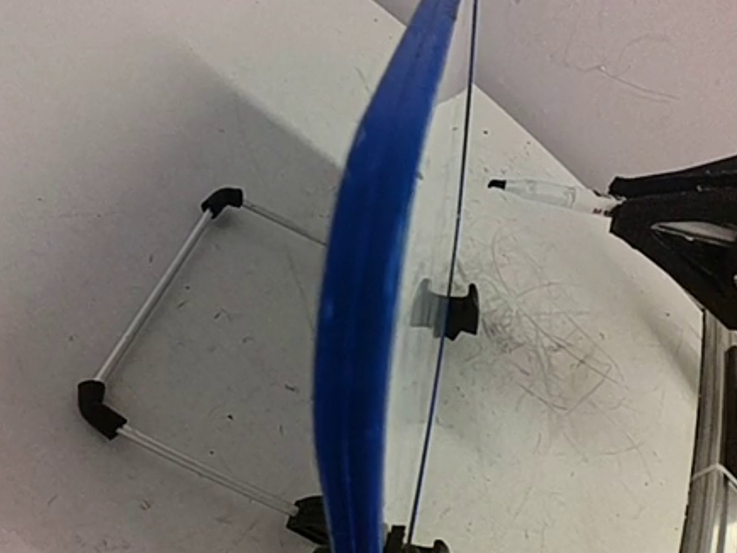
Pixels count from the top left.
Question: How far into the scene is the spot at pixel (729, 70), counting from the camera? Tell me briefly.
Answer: It's 51.8 centimetres away.

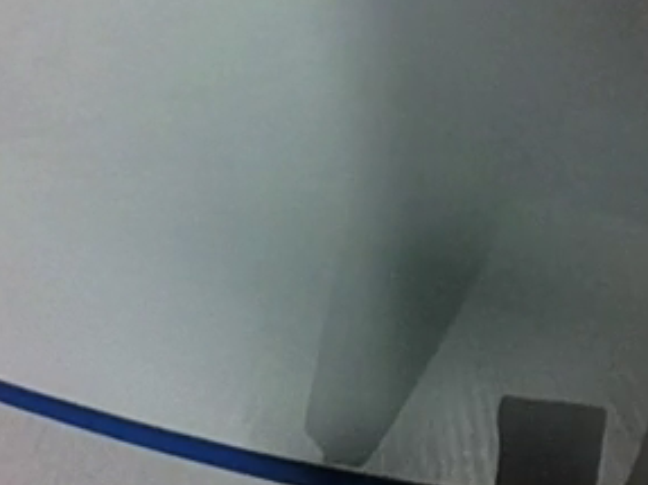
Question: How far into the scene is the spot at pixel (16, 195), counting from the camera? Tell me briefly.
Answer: It's 15.4 centimetres away.

